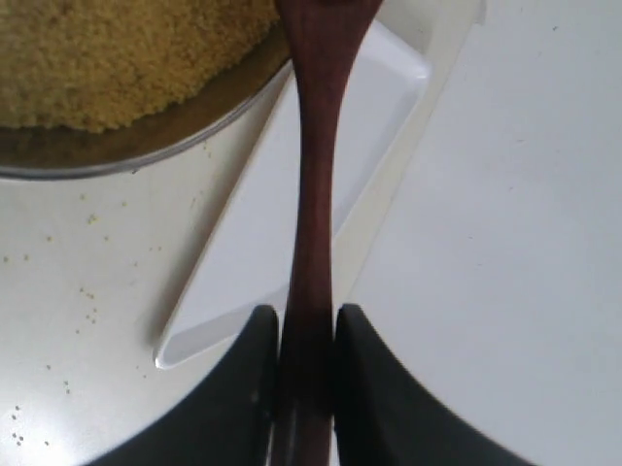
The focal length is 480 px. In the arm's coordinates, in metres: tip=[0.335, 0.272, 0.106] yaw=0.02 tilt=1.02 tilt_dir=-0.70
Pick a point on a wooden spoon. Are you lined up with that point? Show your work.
Wooden spoon: pixel (325, 29)
Spot straight below the gripper: (36, 121)
Error right in the picture ≈ 0.040 m
Error up in the picture ≈ 0.054 m
Picture right, in the arm's axes = (cos(yaw), sin(yaw)) = (cos(0.02), sin(0.02)) = (1.000, 0.020)
Picture up, in the arm's axes = (-sin(yaw), cos(yaw)) = (-0.020, 1.000)
Move = error right × picture right + error up × picture up = 0.040 × (1.000, 0.020) + 0.054 × (-0.020, 1.000) = (0.039, 0.055) m
Goal = tip + move = (0.335, 0.272) + (0.039, 0.055) = (0.374, 0.327) m
Length of the move = √(0.039² + 0.055²) = 0.067 m
Lined up (within 0.02 m)? 0.067 ≥ 0.02, so no
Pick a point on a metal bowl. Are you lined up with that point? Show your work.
Metal bowl: pixel (37, 152)
Spot straight below the gripper: (36, 121)
Error right in the picture ≈ -0.018 m
Error up in the picture ≈ 0.043 m (measured in the arm's xy plane; from this camera angle, the point appears below the landing spot)
Picture right, in the arm's axes = (cos(yaw), sin(yaw)) = (cos(0.02), sin(0.02)) = (1.000, 0.020)
Picture up, in the arm's axes = (-sin(yaw), cos(yaw)) = (-0.020, 1.000)
Move = error right × picture right + error up × picture up = -0.018 × (1.000, 0.020) + 0.043 × (-0.020, 1.000) = (-0.019, 0.043) m
Goal = tip + move = (0.335, 0.272) + (-0.019, 0.043) = (0.316, 0.315) m
Length of the move = √((-0.019)² + 0.043²) = 0.047 m
Lined up (within 0.02 m)? 0.047 ≥ 0.02, so no
